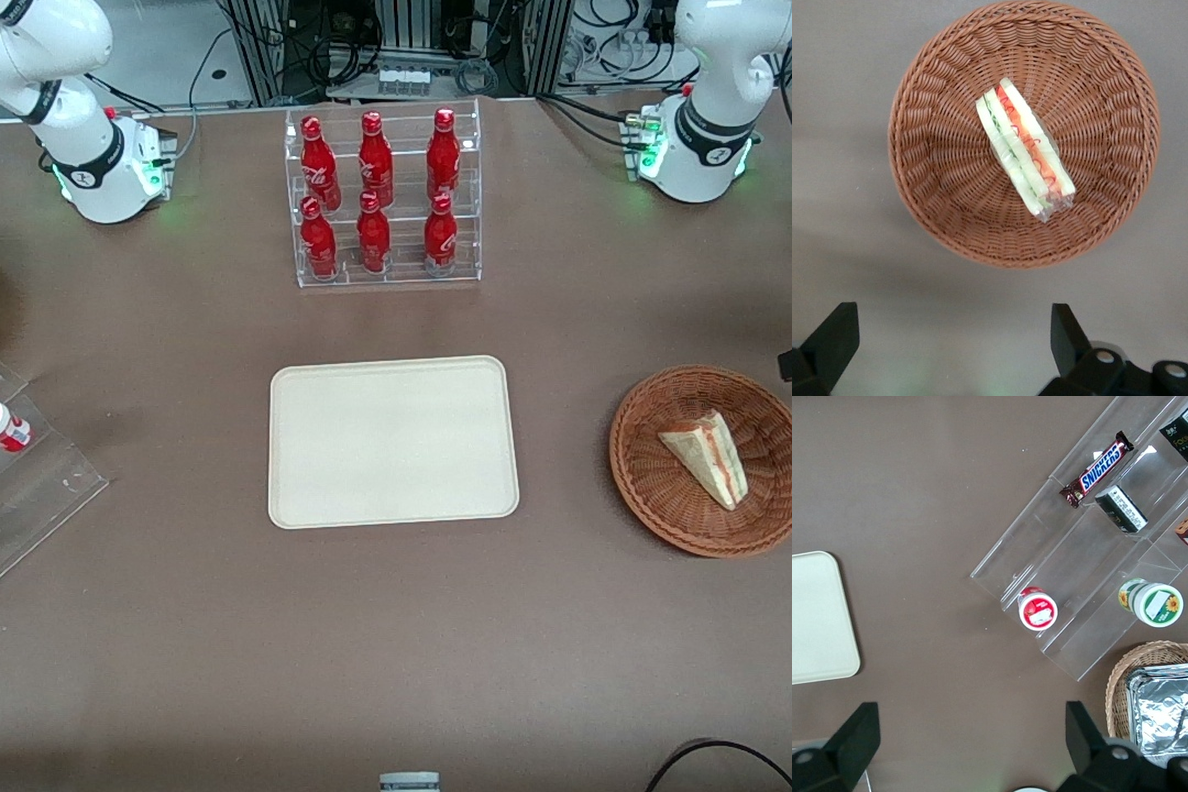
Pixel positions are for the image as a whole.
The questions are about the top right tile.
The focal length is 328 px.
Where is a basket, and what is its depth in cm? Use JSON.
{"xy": [925, 199], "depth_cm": 39.9}
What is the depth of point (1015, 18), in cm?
30.5
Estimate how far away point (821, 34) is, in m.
0.374
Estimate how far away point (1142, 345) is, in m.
0.515
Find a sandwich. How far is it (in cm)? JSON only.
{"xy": [1023, 148], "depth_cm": 31.7}
